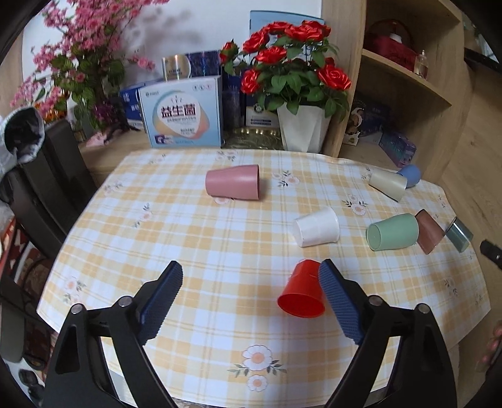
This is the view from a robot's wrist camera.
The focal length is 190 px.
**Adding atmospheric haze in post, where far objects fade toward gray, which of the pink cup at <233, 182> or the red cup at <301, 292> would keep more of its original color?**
the red cup

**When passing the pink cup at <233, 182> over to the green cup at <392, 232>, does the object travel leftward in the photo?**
no

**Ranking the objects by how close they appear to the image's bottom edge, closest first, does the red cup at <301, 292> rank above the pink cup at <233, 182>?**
yes

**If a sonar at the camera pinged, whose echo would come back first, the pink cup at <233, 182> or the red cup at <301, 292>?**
the red cup

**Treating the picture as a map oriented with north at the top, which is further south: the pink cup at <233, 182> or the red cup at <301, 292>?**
the red cup

